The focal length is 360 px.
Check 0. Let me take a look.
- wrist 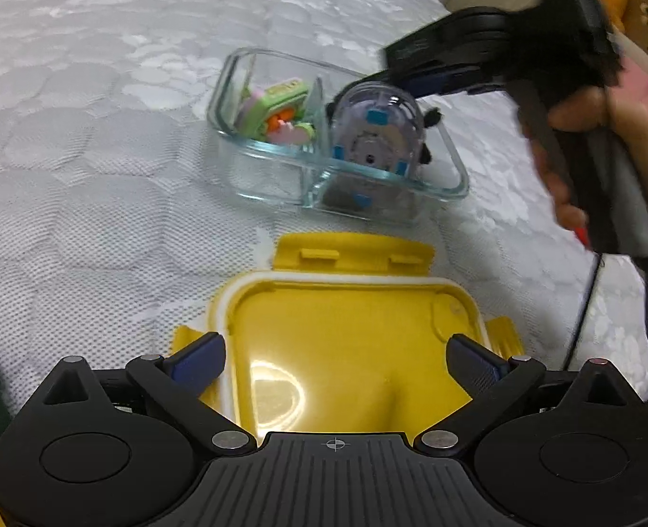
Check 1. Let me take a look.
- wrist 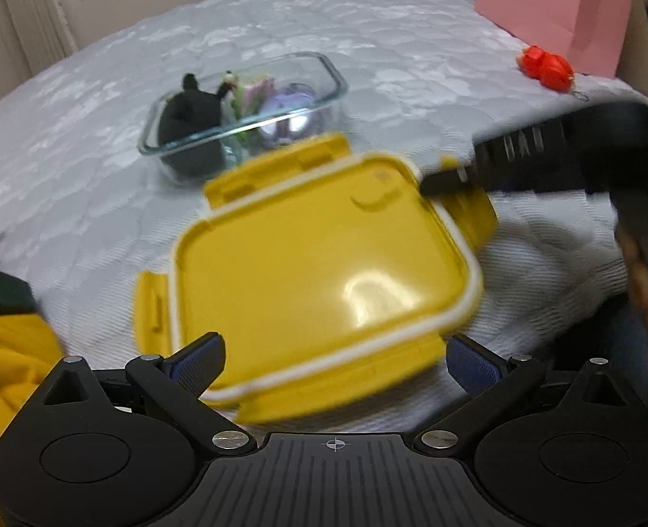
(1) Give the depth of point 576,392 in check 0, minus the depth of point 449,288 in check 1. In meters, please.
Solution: -0.111m
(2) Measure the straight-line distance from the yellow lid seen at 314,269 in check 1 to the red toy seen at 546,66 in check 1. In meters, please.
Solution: ~0.421m
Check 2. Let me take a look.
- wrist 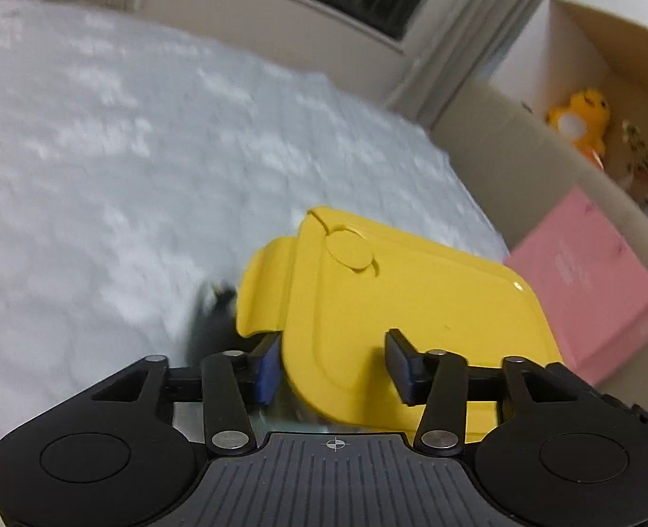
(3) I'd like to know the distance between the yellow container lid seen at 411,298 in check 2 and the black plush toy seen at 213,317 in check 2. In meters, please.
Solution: ~0.160m
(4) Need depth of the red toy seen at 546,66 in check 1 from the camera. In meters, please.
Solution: ~0.349m
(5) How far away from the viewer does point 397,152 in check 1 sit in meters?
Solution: ~0.301m
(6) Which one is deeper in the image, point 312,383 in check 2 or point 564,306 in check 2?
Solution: point 564,306 in check 2
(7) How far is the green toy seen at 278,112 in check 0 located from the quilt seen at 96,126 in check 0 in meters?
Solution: ~0.142m
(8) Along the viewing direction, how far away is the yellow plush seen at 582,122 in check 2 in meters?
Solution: ~1.148m
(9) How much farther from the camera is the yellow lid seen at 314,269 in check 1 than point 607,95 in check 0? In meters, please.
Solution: 0.093m
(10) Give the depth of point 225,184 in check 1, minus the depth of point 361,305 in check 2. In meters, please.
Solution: 0.084m
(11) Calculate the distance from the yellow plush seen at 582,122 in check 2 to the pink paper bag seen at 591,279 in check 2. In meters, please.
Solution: ~1.117m
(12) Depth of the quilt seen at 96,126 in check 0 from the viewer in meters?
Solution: ~0.216m
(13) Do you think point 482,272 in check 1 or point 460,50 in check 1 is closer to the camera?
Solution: point 482,272 in check 1
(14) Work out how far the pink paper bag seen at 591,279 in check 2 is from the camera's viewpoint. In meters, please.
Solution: ~0.493m
